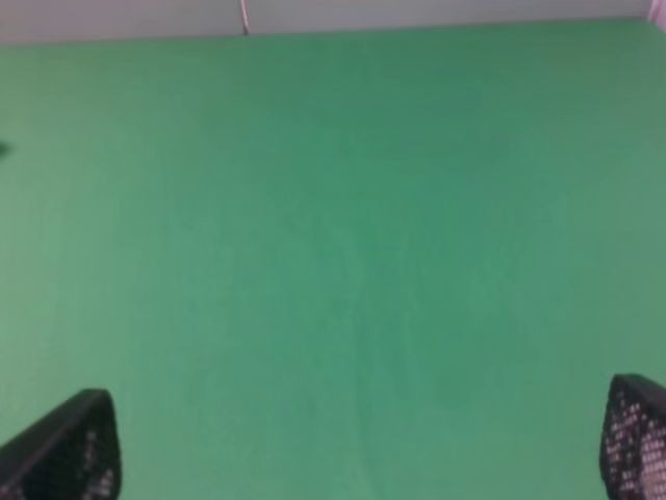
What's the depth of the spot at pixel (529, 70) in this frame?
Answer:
That's 605 mm.
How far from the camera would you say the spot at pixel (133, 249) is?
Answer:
476 mm, roughly.
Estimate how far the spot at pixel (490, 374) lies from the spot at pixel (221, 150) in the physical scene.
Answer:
Estimated: 293 mm.
